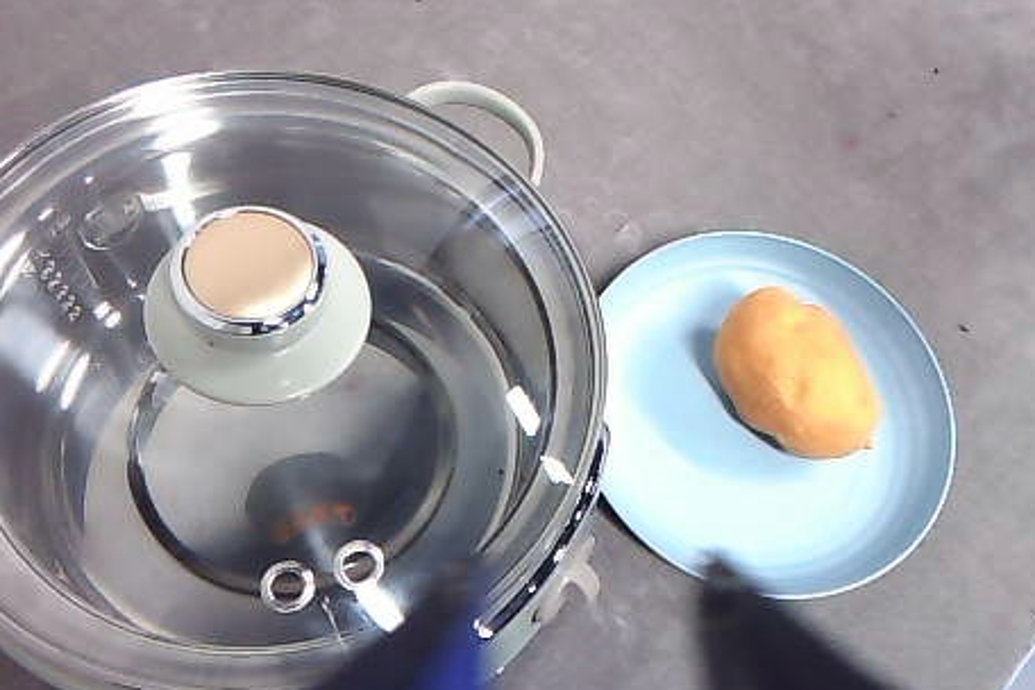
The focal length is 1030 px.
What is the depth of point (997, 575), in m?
0.529
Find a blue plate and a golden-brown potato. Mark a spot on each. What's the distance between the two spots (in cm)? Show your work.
Blue plate: pixel (850, 514), depth ≈ 52.5 cm
Golden-brown potato: pixel (795, 371), depth ≈ 49.9 cm
Difference in the image plane ≈ 8.0 cm
Depth difference = 52.5 − 49.9 = 2.6 cm
Distance = √(difference in the image plane² + depth difference²) = √(8.0² + 2.6²) = 8.4 cm
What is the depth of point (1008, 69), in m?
0.672
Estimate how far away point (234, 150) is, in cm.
41.6
